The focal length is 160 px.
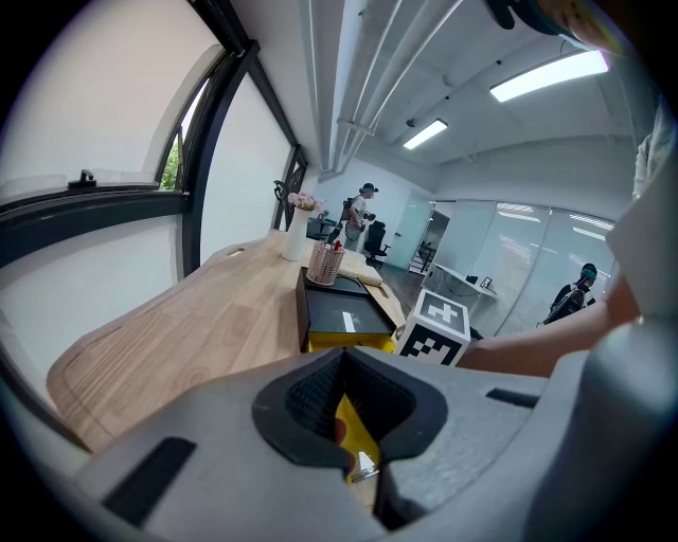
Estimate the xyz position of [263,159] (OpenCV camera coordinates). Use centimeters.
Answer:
(-73.4, -106.3, 127.2)

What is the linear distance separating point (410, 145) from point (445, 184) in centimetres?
177.9

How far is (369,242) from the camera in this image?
4188 millimetres

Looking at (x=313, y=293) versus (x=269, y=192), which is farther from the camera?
(x=269, y=192)

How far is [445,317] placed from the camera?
0.149 metres

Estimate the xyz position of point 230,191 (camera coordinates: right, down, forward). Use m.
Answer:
(-0.779, -0.563, 0.944)

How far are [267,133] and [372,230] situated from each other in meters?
3.354

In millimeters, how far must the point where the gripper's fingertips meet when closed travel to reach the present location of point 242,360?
237

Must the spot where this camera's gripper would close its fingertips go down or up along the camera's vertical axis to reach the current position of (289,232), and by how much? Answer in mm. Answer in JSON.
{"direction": "up", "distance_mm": 224}

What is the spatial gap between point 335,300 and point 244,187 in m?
1.308

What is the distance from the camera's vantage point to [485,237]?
7.917ft

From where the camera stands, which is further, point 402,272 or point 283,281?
point 402,272

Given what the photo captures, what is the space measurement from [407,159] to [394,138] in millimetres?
711

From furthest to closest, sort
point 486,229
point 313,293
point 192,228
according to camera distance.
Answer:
point 486,229
point 192,228
point 313,293

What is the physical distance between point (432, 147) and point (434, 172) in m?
0.970

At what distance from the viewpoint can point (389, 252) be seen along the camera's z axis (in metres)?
4.537

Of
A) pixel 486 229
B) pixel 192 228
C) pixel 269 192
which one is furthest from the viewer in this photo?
pixel 486 229

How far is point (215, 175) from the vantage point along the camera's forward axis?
0.724 metres

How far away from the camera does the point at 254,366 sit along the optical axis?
22.9cm

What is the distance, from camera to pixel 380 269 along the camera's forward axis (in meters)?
4.122

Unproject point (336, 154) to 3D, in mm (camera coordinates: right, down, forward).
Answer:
(-66, -2157, 2596)

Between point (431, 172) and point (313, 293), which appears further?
point (431, 172)

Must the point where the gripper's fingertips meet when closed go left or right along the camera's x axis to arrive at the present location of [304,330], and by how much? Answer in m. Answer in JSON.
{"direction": "left", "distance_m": 0.075}

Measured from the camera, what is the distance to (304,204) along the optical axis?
2.069 ft

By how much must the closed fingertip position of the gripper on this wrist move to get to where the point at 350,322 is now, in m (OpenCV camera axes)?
(0.014, 0.061, 0.227)

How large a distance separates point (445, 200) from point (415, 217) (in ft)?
3.111

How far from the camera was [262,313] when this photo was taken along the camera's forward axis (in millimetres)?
355
